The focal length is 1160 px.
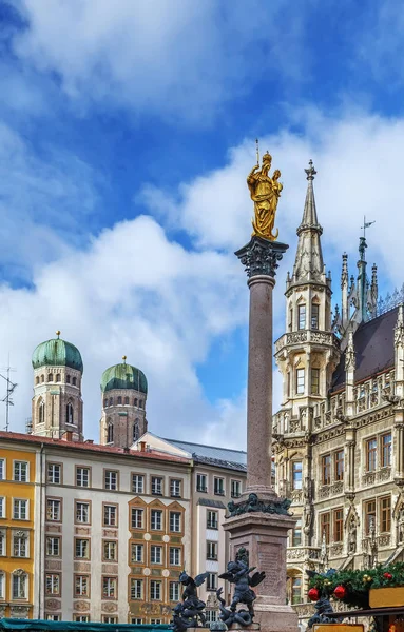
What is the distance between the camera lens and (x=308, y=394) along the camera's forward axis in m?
62.4

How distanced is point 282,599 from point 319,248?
35.3 meters

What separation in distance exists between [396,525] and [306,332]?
43.3ft

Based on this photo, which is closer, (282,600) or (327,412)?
(282,600)

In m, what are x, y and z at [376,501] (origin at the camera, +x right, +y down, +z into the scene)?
(8.35, 8.93, 55.50)

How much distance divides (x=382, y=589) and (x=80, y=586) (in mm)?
54059

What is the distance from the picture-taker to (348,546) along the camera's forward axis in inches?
2235

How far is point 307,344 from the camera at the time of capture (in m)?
62.4

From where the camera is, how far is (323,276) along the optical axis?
210ft

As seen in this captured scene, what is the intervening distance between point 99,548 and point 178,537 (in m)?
6.47

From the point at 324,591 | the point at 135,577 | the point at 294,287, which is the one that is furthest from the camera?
the point at 135,577

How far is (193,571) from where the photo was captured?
78.1 metres

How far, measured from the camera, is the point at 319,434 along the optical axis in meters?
61.6

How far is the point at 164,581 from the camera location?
7650 cm

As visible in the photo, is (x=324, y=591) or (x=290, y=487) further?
(x=290, y=487)

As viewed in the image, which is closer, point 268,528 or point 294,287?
point 268,528

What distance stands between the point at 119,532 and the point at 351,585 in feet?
156

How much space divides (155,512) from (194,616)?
4515 centimetres

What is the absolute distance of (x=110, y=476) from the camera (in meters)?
76.7

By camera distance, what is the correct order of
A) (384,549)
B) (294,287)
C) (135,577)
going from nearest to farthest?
(384,549) < (294,287) < (135,577)

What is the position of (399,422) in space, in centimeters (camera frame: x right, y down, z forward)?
(921, 500, 5400)

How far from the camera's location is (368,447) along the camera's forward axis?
188 feet

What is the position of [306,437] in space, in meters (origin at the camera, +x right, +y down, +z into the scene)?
(5.59, 6.52, 61.91)
